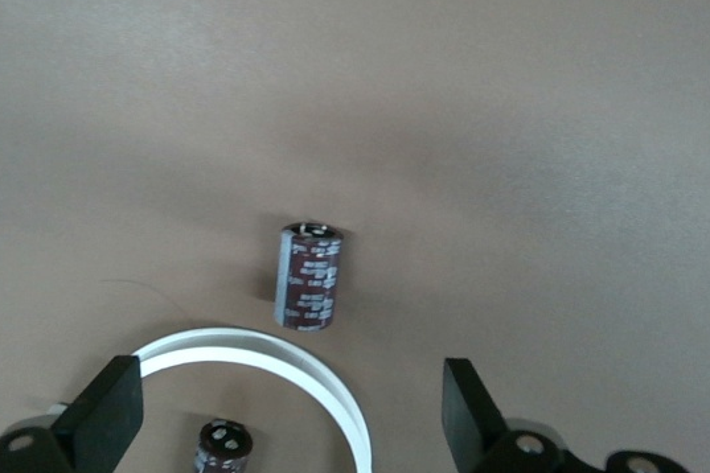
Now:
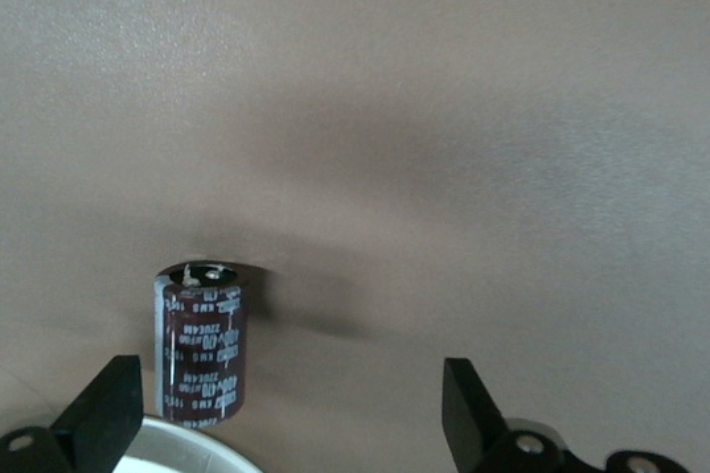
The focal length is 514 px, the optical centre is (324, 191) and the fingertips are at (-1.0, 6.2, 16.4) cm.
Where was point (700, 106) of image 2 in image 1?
[650, 131]
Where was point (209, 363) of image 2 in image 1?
[318, 288]
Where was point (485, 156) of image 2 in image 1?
[502, 159]
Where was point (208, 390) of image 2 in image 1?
[315, 306]
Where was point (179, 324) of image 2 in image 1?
[301, 260]
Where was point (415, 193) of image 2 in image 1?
[452, 183]
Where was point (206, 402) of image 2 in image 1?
[314, 314]
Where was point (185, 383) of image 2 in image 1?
[301, 300]
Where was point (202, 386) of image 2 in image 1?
[312, 303]
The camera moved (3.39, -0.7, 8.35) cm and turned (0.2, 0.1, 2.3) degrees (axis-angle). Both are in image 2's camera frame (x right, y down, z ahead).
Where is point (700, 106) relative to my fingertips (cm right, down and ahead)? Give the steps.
In image 1: (650, 131)
Lens distortion: small
Without the rotation = (650, 131) rotated by (-0.2, -0.1, -2.3) degrees = (646, 120)
Parallax in x = 646 − 700 = -54 px
Pixels from centre = 646 − 324 = 322 px
Depth = (focal length × move right − pixels from centre × move ahead) / parallax = (514 × 3.39 − 322 × 8.35) / (-54) = (1742.46 − 2688.7) / (-54) = -946.24 / (-54) = 17.5 cm
Right of the camera ≈ 12.9 cm
Down from the camera ≈ -3.0 cm
From the fingertips = (right, down, depth) − fingertips = (12.9, -3.0, 17.5) − (-1.0, 6.2, 16.4) = (13.9, -9.2, 1.1) cm
Between the fingers? no
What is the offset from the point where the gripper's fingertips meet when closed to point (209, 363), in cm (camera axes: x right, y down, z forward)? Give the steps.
In image 1: (318, 288)
Lens distortion: small
Without the rotation = (318, 288) rotated by (-0.2, -0.1, -2.3) degrees = (321, 290)
Parallax in x = 321 − 209 = 112 px
Pixels from centre = 321 − 324 = -3 px
Depth = (focal length × move right − pixels from centre × move ahead) / parallax = (514 × 3.39 − (-3) × 8.35) / 112 = (1742.46 − (-25.05)) / 112 = 1767.51 / 112 = 15.8 cm
Right of the camera = (x − centre x) × depth / focal length = (209 − 324) × 15.8 / 514 = -3.5 cm
Down from the camera = (y − centre y) × depth / focal length = (363 − 191) × 15.8 / 514 = 5.3 cm
From the fingertips = (right, down, depth) − fingertips = (-3.5, 5.3, 15.8) − (-1.0, 6.2, 16.4) = (-2.5, -0.9, -0.6) cm
Between the fingers? maybe
